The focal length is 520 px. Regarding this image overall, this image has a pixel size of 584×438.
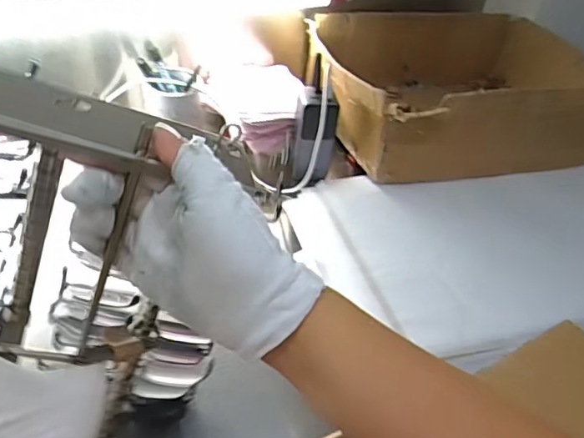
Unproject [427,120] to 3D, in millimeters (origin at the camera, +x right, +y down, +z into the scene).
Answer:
(186, -134, 728)

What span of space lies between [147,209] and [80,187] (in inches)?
1.66

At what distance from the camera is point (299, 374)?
0.265 metres

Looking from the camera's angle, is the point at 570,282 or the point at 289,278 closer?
the point at 289,278

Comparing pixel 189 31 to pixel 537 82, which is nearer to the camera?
pixel 189 31

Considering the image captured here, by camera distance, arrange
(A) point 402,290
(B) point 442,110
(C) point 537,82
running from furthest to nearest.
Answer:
(C) point 537,82 > (B) point 442,110 > (A) point 402,290

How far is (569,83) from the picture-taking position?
96.0 cm

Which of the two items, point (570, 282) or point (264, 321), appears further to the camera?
point (570, 282)

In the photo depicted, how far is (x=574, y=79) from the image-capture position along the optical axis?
0.949m

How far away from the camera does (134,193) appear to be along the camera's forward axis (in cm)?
28.0

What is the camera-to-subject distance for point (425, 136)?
29.32 inches

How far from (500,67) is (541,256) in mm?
544

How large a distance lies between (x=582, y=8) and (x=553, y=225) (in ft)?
3.272

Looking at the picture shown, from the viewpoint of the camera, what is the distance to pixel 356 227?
703mm

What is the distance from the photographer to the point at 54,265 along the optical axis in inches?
16.96

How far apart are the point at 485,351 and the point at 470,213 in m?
0.232

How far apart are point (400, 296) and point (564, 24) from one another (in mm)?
1222

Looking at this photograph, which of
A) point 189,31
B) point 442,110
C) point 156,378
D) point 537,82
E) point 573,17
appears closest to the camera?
point 156,378

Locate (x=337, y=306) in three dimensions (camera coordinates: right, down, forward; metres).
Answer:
(0.024, 0.046, 0.273)

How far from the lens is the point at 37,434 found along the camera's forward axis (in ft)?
0.955

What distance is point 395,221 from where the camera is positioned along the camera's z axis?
717 millimetres

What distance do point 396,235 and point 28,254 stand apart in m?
0.476

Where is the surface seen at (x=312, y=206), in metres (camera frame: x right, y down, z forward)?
(0.029, -0.017, 0.733)
